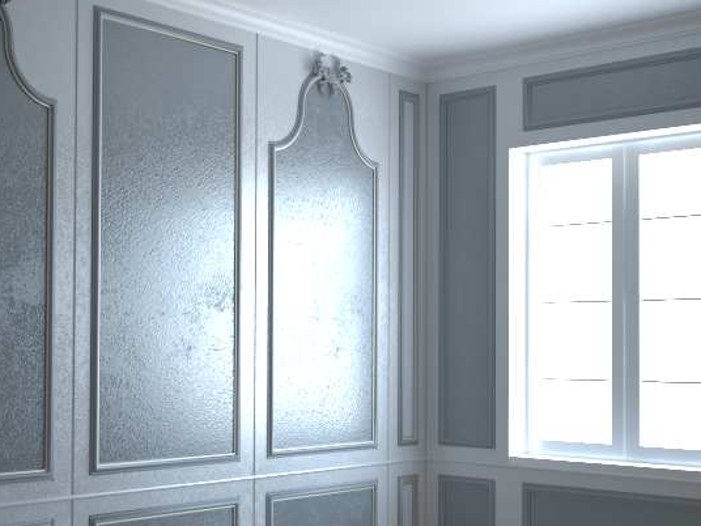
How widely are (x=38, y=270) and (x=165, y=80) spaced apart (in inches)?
41.1

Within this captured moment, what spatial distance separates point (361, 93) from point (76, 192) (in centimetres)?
192

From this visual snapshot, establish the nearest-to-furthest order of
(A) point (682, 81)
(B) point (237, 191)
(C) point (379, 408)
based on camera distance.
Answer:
1. (B) point (237, 191)
2. (A) point (682, 81)
3. (C) point (379, 408)

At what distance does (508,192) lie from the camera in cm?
599

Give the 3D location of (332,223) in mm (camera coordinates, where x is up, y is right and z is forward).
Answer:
(192, -88, 5656)

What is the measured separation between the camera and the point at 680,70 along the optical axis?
5.48 meters

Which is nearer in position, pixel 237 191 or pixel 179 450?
pixel 179 450

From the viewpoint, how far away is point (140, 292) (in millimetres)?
4659

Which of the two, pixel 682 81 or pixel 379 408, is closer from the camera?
pixel 682 81

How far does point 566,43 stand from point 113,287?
2609 mm

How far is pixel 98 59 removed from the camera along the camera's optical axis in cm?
453

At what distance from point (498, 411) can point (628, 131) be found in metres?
1.50

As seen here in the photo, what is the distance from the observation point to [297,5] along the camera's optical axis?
5.17m

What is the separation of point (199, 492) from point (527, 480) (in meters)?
1.78

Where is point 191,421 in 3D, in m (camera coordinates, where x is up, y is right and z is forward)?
(-0.67, -0.67, 4.85)

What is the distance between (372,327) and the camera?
5873 millimetres

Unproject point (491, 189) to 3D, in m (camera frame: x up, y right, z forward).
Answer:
(0.37, 0.71, 6.03)

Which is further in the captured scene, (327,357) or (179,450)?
(327,357)

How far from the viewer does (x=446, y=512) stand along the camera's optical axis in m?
6.08

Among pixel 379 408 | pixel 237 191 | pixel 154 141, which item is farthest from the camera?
pixel 379 408

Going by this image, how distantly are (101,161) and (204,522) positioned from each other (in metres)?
1.59

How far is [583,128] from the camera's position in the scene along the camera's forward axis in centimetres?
575

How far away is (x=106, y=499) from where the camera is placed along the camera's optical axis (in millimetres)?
4465
